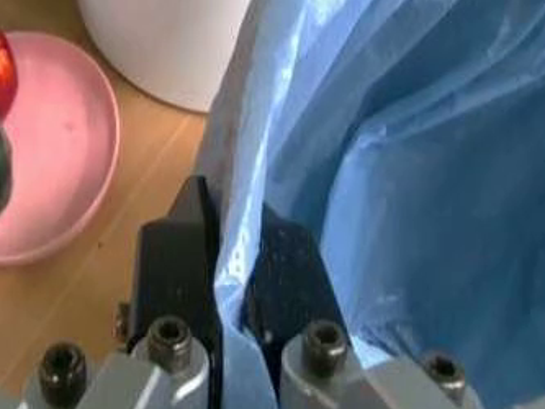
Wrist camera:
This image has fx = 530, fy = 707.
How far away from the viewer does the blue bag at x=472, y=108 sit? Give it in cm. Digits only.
21.7
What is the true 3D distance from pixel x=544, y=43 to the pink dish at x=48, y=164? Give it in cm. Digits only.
44.6
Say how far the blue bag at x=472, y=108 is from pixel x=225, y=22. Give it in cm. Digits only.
32.6
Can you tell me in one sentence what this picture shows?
A gripper with black fingers pinches the edge of a blue plastic bag, with a pink dish and a white rounded object on a wooden surface nearby.
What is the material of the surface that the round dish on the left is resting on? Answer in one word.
Wood
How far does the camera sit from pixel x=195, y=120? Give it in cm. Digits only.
58.7
